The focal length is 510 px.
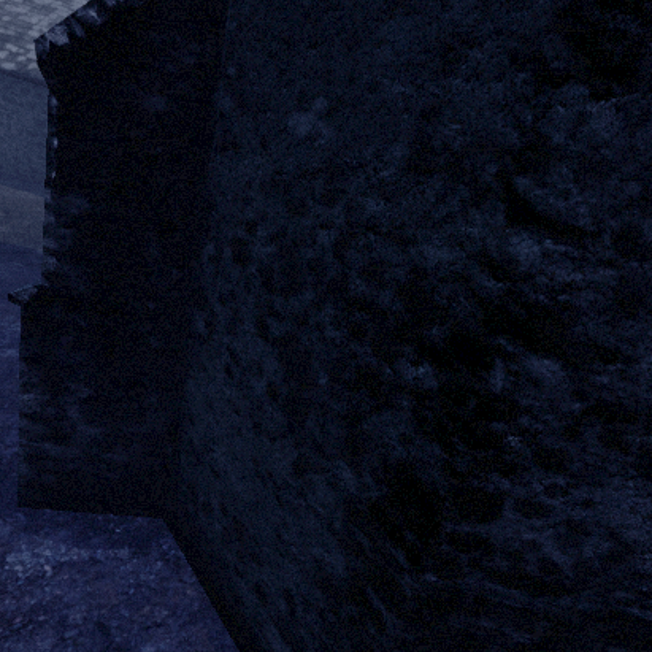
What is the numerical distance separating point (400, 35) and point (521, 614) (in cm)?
292

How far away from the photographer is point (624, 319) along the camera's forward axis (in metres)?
1.87

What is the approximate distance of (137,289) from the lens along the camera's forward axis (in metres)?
4.50

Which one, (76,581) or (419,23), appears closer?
(419,23)

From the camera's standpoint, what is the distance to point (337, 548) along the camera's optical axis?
3.03m

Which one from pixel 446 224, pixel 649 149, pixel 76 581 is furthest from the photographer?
pixel 76 581

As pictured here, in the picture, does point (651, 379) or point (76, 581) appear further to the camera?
point (76, 581)

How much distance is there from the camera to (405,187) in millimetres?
2458

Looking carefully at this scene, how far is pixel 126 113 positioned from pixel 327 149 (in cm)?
187

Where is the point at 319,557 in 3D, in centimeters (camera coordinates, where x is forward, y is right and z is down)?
(319, -2, 150)

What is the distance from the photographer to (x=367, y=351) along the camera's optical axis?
2730 millimetres

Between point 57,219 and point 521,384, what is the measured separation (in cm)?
375

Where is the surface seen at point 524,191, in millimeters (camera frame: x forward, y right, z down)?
(1945, 786, -523)

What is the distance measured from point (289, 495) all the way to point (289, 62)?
2.71 m

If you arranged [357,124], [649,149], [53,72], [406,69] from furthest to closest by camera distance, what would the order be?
[53,72], [357,124], [406,69], [649,149]

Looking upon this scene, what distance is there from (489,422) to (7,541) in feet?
15.6

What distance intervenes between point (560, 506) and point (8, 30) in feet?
64.8

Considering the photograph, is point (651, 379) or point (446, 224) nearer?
point (651, 379)

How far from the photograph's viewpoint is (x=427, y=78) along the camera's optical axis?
2325mm

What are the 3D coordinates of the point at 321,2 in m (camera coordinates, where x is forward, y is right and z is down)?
(2.91, 0.00, -1.73)

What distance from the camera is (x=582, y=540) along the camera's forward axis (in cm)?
221

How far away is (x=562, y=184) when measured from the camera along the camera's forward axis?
182cm

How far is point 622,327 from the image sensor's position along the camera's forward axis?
1.88 m
